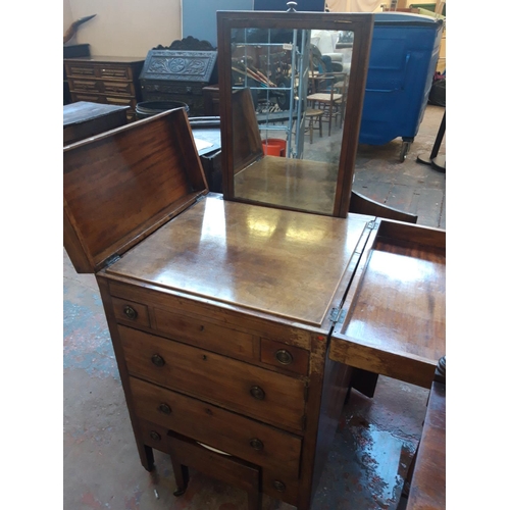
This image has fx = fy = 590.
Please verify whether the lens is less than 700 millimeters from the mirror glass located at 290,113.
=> No.
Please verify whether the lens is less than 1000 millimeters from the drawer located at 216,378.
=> No.
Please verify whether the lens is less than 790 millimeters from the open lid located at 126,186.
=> No.
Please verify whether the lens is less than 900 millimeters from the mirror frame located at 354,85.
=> No.
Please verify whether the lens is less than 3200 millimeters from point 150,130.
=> Yes.
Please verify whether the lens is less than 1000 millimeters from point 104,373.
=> No.
